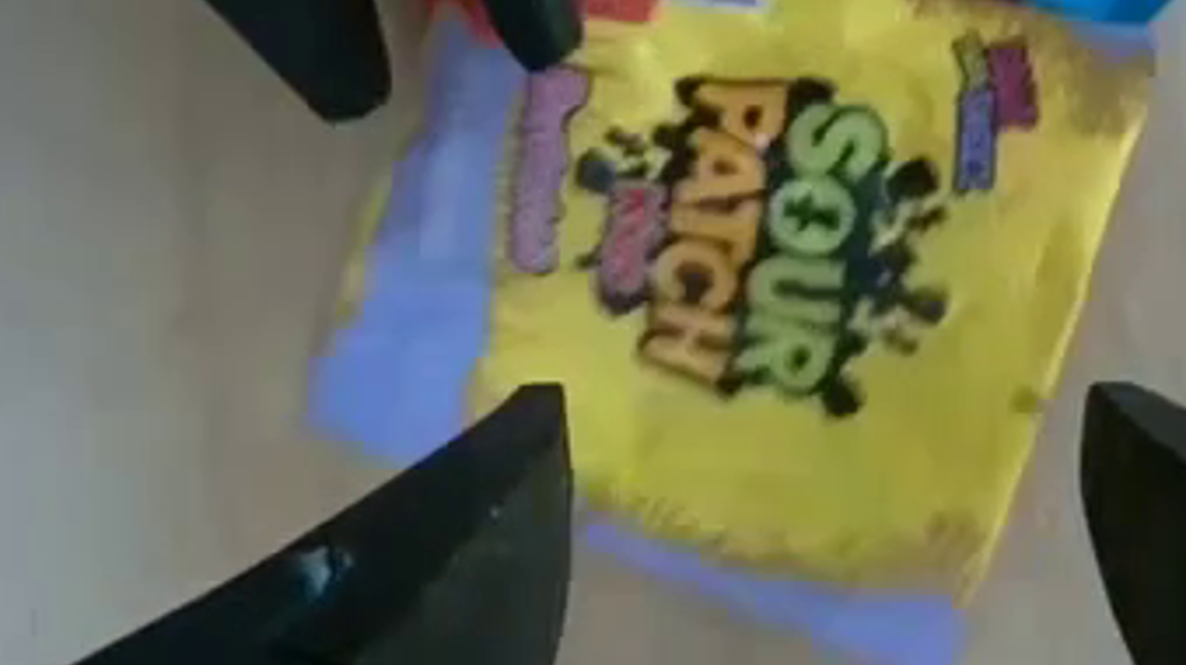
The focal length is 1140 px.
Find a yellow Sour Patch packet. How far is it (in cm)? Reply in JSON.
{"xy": [820, 152], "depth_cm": 12.4}
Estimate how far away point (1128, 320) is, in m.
0.129
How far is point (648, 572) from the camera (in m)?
0.132
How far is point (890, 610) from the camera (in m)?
0.128
